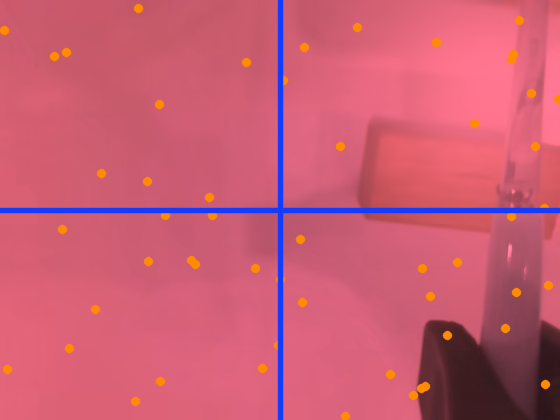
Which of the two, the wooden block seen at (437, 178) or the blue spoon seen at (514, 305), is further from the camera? the wooden block
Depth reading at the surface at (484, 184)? 0.187 meters
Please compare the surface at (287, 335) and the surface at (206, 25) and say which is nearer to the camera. the surface at (206, 25)
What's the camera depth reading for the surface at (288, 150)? 0.215 meters
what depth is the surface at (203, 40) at 0.205 meters
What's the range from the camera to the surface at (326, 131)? 0.213 meters
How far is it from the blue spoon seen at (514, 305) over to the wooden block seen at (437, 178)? 0.088 meters
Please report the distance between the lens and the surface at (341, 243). 0.224 meters
